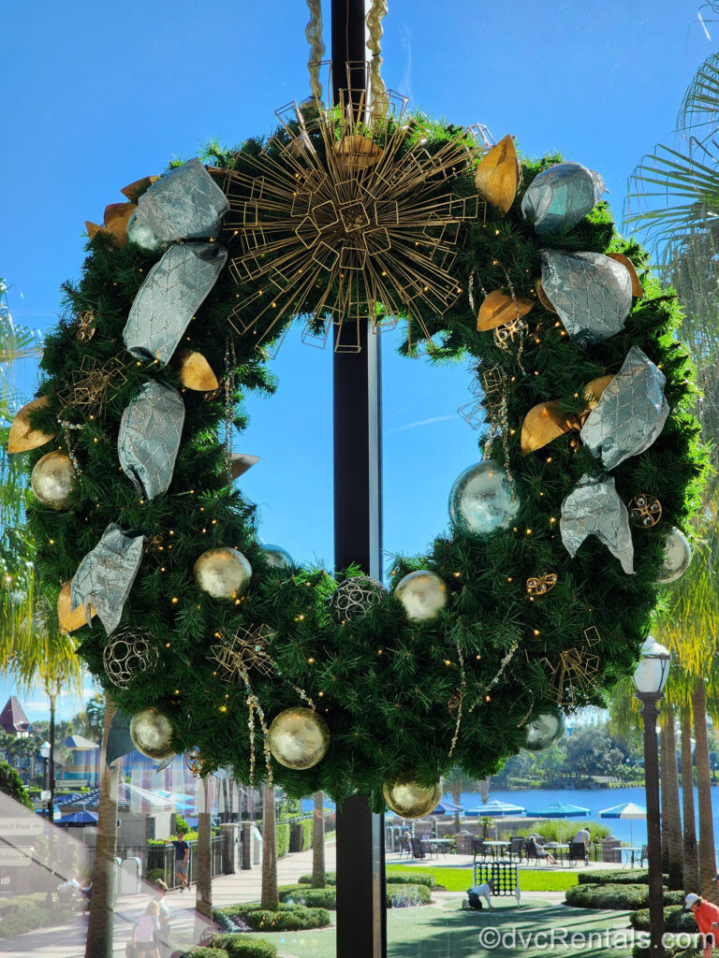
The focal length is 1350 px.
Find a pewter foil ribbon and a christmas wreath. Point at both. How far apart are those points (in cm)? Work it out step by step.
Pewter foil ribbon: pixel (181, 263), depth ≈ 259.1 cm
Christmas wreath: pixel (509, 511), depth ≈ 248.8 cm
Difference across the image ≈ 78.3 cm
Depth difference = 259.1 - 248.8 = 10.3 cm
Distance = √(difference across the image² + depth difference²) = √(78.3² + 10.3²) = 79.0 cm
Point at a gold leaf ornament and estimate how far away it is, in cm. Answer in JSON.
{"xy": [557, 419], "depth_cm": 246.6}
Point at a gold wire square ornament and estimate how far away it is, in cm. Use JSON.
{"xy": [349, 215], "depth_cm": 266.6}
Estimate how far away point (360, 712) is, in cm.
243.5
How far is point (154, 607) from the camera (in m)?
2.536
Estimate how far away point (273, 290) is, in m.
2.755
